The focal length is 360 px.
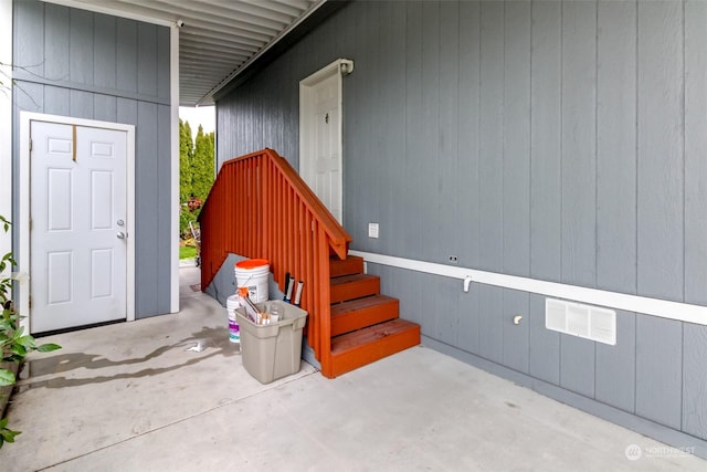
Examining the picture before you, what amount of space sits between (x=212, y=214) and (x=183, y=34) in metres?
2.37

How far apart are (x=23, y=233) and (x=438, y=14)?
4.31m

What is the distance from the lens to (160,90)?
4.20m

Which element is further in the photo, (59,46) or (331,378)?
(59,46)

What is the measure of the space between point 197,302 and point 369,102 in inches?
132

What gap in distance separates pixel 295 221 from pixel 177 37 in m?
3.01

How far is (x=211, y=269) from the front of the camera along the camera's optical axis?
5031 millimetres

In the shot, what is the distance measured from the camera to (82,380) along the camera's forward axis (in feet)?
8.63

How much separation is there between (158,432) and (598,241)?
2.78 meters

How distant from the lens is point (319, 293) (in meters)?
2.77

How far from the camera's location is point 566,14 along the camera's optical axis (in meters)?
2.28

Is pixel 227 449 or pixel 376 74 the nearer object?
pixel 227 449

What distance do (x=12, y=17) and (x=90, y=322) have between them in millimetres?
3057

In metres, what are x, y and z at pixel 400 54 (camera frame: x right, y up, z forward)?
(0.45, 1.72, 3.44)

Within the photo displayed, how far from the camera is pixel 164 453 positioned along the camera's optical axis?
1.84 meters

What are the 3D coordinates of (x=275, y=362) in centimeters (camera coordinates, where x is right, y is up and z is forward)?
(-56, -91, 261)

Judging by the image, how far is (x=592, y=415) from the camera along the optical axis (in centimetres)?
221

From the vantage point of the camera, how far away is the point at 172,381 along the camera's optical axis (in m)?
2.61

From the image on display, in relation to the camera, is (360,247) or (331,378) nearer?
(331,378)

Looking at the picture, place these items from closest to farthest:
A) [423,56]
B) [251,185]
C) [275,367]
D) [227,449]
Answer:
[227,449], [275,367], [423,56], [251,185]

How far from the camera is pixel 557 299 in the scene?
2.39m

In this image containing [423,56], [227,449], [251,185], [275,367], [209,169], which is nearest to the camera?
[227,449]

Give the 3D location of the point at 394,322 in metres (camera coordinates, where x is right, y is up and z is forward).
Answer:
(0.39, -0.81, 3.42)
